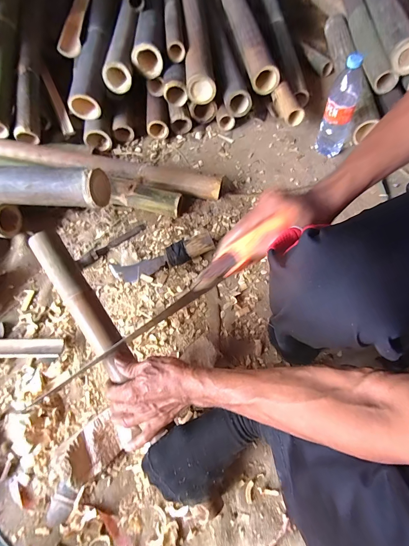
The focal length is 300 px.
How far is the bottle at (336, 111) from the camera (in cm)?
73.3
